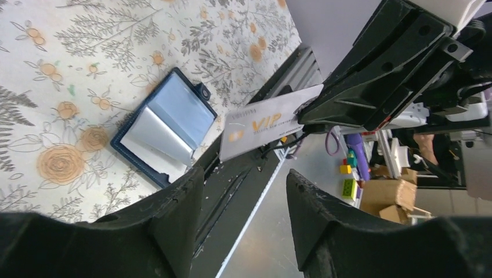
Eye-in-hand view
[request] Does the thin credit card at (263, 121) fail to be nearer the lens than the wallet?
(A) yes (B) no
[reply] B
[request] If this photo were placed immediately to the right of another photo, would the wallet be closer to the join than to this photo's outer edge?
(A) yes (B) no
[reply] A
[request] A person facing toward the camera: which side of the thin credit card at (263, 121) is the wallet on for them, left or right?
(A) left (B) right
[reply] B
